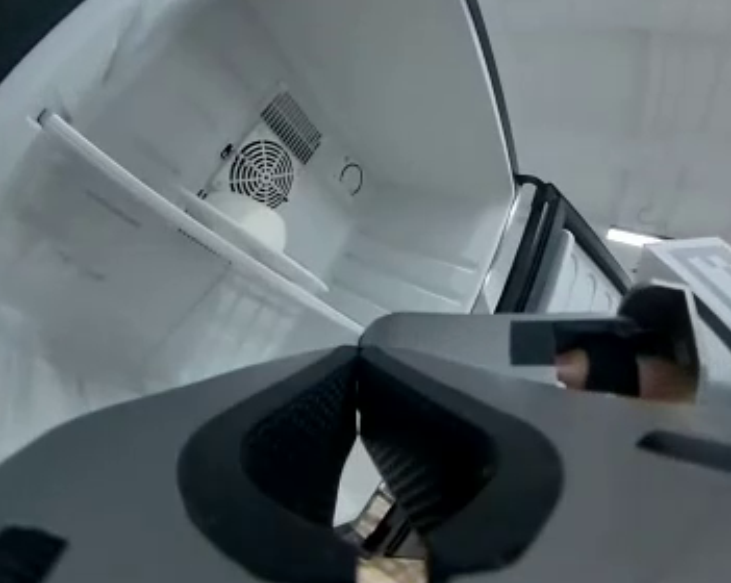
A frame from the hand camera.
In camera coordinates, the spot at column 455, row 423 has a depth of 8 cm.
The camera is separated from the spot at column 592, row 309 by 41 cm.
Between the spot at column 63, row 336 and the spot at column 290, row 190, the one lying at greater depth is the spot at column 290, row 190.
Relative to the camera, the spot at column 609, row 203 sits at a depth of 324 cm.
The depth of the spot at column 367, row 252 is 42 cm.
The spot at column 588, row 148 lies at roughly 272 cm from the camera.
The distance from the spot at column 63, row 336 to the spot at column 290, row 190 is 28 cm.
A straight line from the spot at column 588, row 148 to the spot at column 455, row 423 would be 381 cm long.
